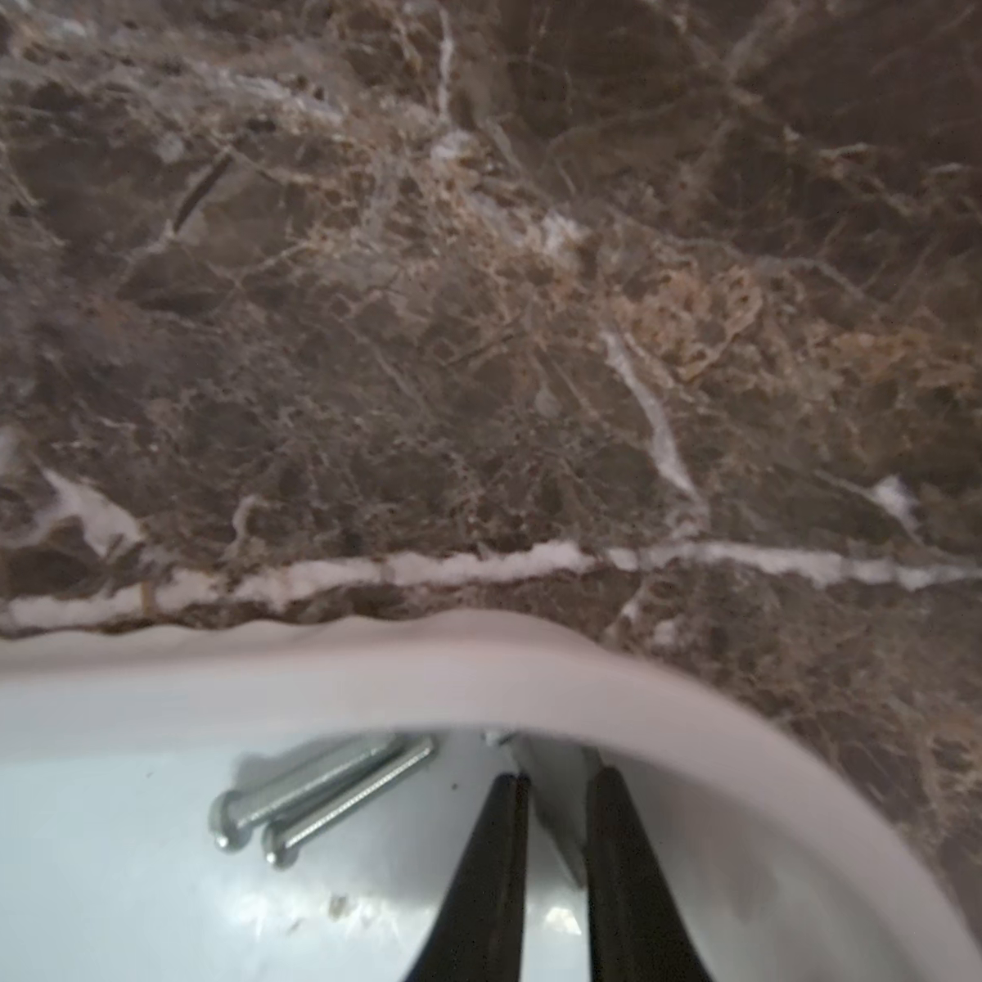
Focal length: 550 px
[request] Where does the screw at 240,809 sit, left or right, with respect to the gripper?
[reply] Left
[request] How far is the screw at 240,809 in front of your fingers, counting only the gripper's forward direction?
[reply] 0.2 inches
